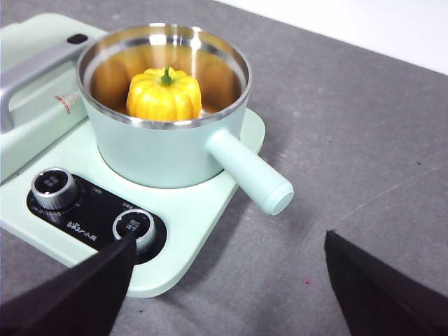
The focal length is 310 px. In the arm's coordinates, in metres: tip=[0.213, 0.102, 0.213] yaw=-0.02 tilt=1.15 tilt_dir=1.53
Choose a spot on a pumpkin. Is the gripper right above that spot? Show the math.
Pumpkin: at (164, 94)
Spot straight below the gripper: below the image
Error right in the image ≈ -0.064 m
Error up in the image ≈ 0.214 m
Image right, in the arm's axes = (cos(yaw), sin(yaw)) = (cos(-0.02), sin(-0.02)) = (1.000, -0.020)
Image up, in the arm's axes = (-sin(yaw), cos(yaw)) = (0.020, 1.000)
Move = error right × image right + error up × image up = -0.064 × (1.000, -0.020) + 0.214 × (0.020, 1.000) = (-0.060, 0.215) m
New position = tip + move = (0.213, 0.102) + (-0.060, 0.215) = (0.153, 0.317) m
Length of the move = √((-0.060)² + 0.215²) = 0.223 m
Lined up (within 0.02 m)? 0.223 ≥ 0.02, so no
